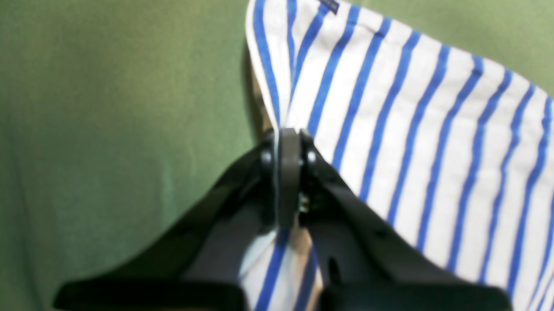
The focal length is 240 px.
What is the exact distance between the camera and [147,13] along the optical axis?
0.447 ft

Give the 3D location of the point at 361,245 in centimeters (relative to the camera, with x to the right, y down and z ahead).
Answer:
(2.1, 2.2, 6.0)

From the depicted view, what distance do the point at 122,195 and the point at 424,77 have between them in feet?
0.589

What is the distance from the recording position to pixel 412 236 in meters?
0.127

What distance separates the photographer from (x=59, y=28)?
0.132 metres

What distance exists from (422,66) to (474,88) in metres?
0.033

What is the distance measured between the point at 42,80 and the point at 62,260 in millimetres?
98

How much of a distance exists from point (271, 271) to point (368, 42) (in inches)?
5.56

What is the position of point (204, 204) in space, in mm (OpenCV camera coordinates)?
(-23, 14, 71)

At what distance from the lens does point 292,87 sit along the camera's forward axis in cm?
13.4

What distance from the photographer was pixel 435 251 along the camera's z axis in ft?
0.415

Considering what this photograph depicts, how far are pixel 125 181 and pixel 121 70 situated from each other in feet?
0.205

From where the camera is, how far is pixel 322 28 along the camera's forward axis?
138 mm

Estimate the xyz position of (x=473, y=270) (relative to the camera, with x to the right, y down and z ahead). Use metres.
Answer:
(0.104, 0.061, 0.126)

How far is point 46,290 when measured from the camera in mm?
112

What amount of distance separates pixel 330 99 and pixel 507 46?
0.117m

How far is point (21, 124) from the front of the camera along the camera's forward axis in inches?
4.87

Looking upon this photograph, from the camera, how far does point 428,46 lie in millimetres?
139
